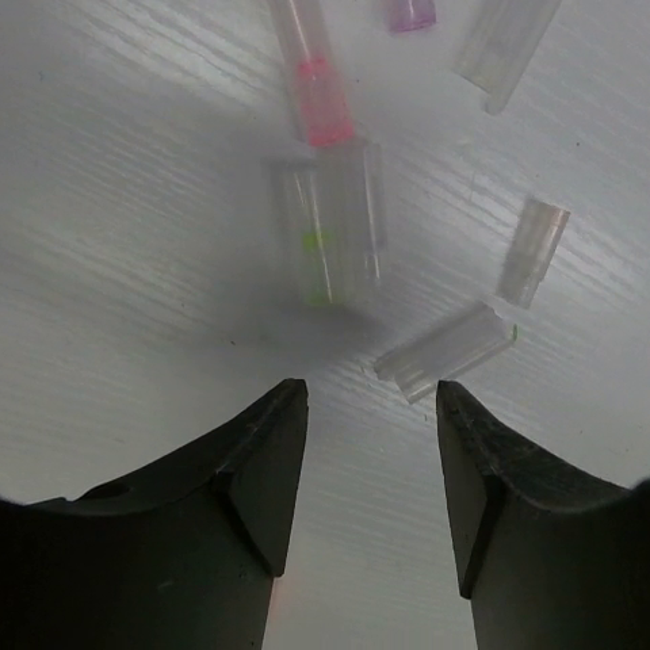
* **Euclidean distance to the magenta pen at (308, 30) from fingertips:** 10 cm
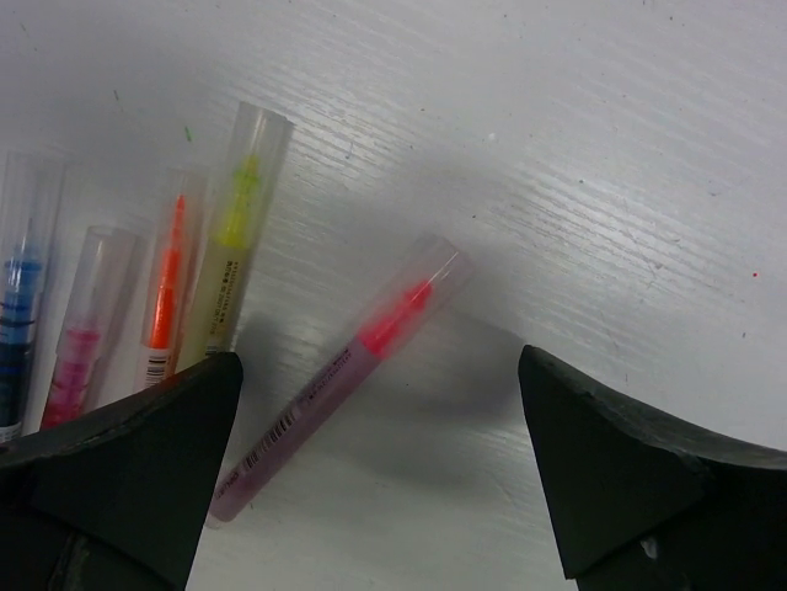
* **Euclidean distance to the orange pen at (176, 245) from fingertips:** 7 cm
